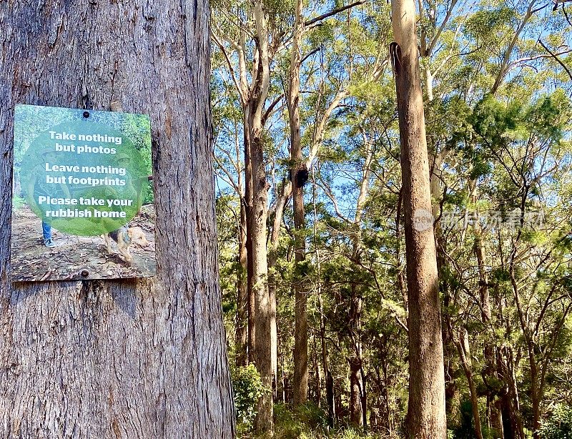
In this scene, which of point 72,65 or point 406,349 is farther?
point 406,349

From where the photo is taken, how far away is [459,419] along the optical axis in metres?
11.2

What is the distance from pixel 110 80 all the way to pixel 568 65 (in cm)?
1233

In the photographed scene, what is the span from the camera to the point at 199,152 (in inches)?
44.7

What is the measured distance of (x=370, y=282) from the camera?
9.45m

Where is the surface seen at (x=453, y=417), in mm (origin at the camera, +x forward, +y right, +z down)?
(11102, 3849, 4538)

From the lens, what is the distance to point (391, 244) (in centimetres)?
874

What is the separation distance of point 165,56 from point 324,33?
11.7m

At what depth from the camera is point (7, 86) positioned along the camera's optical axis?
0.99 m

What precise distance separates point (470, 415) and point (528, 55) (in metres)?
8.90

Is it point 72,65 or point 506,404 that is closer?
point 72,65

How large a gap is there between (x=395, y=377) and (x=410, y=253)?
999 centimetres

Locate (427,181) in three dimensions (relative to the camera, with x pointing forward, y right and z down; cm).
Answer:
(564, 165, -44)

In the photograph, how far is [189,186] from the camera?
1101 mm

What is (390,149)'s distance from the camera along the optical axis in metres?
9.19

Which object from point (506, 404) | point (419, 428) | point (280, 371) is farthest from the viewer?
point (280, 371)

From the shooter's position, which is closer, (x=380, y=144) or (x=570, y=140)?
(x=380, y=144)

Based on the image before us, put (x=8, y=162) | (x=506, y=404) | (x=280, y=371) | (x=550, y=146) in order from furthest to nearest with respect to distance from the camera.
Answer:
(x=280, y=371)
(x=506, y=404)
(x=550, y=146)
(x=8, y=162)

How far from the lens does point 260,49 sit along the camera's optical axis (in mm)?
9180

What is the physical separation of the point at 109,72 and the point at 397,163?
10217mm

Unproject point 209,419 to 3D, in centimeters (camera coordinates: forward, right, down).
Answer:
(102, -16, 42)

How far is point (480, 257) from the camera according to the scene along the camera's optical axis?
9109mm

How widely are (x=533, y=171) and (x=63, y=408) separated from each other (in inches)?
327
